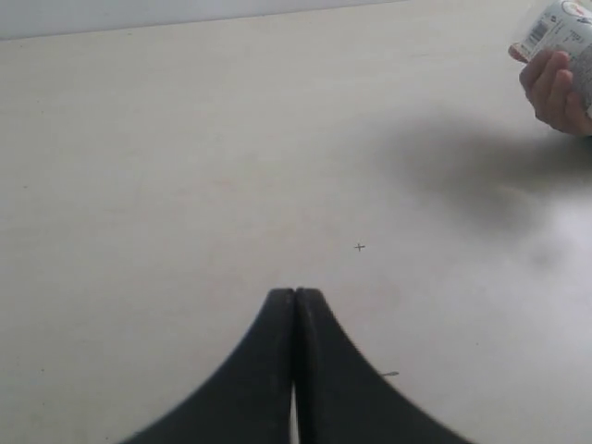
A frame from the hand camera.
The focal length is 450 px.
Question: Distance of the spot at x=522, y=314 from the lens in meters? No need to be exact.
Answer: about 0.36 meters

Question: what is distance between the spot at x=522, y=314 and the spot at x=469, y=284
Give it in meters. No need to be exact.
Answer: about 0.04 meters

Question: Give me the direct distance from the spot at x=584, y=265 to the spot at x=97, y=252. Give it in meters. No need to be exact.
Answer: about 0.41 meters

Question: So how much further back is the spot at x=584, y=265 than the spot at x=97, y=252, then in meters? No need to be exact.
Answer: about 0.06 meters

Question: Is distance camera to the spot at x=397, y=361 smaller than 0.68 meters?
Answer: yes

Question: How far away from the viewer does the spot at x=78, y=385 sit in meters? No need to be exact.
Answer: about 0.28 meters

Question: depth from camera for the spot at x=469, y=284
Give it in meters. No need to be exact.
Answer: about 0.38 meters

